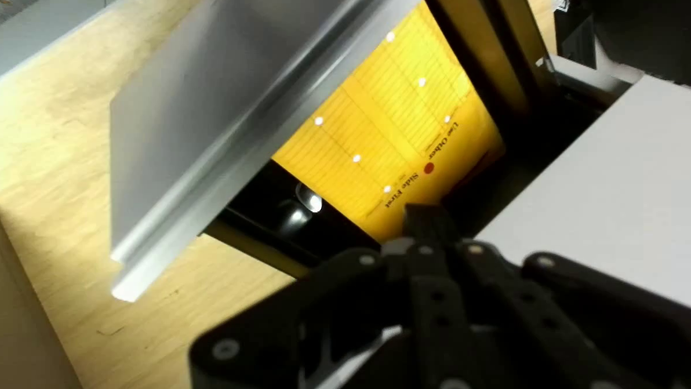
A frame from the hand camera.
Question: distance from camera to point [556, 79]?
Answer: 17.4 inches

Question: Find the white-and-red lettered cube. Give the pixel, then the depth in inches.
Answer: White-and-red lettered cube not visible

Question: What's the distance to point [614, 379] from the camera position?
Answer: 2.9 inches

